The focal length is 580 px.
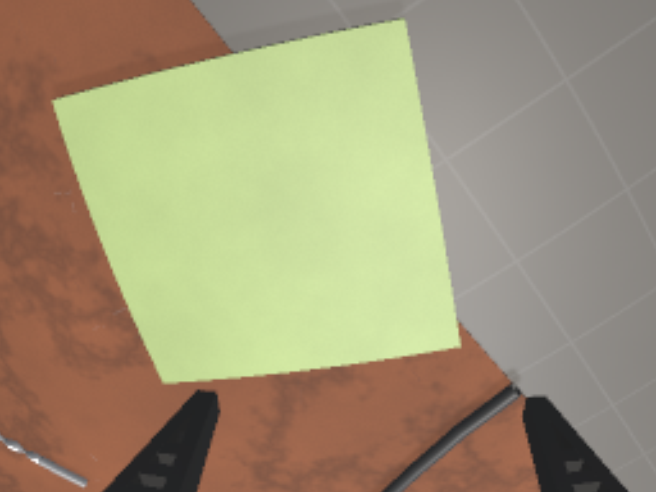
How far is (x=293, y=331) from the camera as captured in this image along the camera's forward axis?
0.20 metres

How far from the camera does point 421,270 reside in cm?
18.1

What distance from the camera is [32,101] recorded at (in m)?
0.17

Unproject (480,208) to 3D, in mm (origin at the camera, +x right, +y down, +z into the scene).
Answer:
(47, -11, 175)

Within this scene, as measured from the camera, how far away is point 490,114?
6.32 inches

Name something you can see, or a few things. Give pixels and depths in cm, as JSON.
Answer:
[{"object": "tile", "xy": [270, 206], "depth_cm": 17.5}]

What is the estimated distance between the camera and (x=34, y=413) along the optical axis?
237mm

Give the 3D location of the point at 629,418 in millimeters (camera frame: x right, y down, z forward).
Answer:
(122, 76, 215)

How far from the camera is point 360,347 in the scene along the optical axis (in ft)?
0.65

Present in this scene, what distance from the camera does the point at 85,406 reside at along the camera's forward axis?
0.753 feet

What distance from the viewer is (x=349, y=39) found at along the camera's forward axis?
15.0 cm
